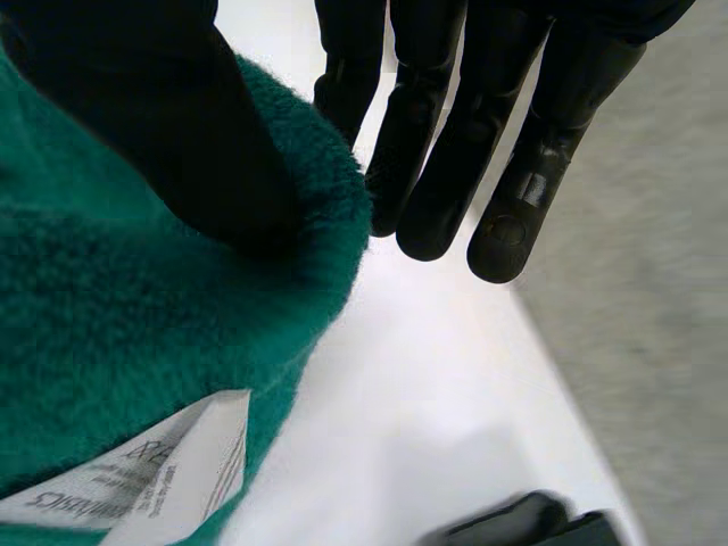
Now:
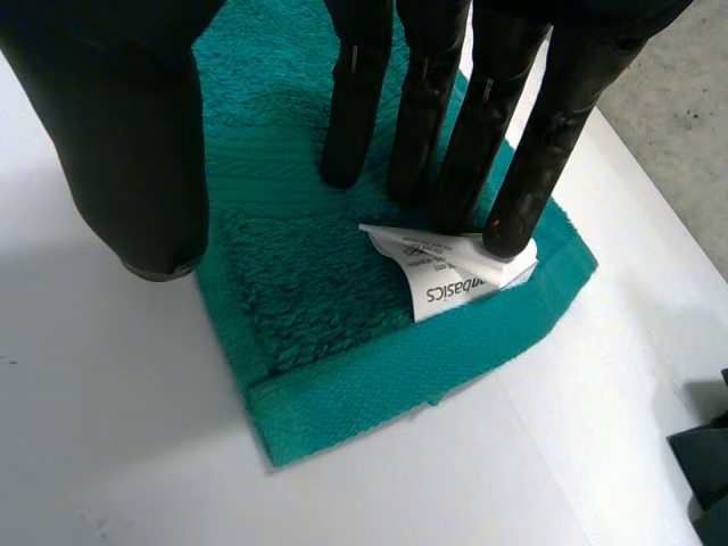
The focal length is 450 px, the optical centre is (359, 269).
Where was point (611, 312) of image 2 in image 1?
[420, 453]
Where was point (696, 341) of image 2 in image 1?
[524, 457]
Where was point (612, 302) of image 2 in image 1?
[427, 441]
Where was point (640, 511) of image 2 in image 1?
out of view
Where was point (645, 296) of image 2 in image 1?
[476, 422]
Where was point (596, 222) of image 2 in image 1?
[446, 351]
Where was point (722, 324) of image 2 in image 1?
[575, 425]
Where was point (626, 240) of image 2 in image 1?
[479, 360]
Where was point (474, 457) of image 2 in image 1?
out of view
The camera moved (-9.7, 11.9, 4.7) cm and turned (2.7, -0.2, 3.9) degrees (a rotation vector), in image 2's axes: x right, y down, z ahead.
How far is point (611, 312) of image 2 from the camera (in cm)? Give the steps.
Match in image 1: (420, 453)
Lens distortion: small
Corrected for the turn = (420, 453) rotated by (-2.7, 0.2, -3.9) degrees = (436, 474)
Parallax in x = 436 − 611 = -175 px
Pixels from centre = 436 − 359 = 77 px
Depth = (focal length × move right − pixels from centre × move ahead) / parallax = (450 × (-9.7) − 77 × 4.7) / (-175) = (-4365 − 361.9) / (-175) = -4726.9 / (-175) = 27.0 cm
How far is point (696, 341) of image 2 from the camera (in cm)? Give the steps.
Match in image 1: (524, 457)
Lens distortion: small
Corrected for the turn = (524, 457) rotated by (-2.7, 0.2, -3.9) degrees = (543, 471)
Parallax in x = 543 − 696 = -153 px
Pixels from centre = 543 − 359 = 184 px
Depth = (focal length × move right − pixels from centre × move ahead) / parallax = (450 × (-9.7) − 184 × 4.7) / (-153) = (-4365 − 864.8) / (-153) = -5229.8 / (-153) = 34.2 cm
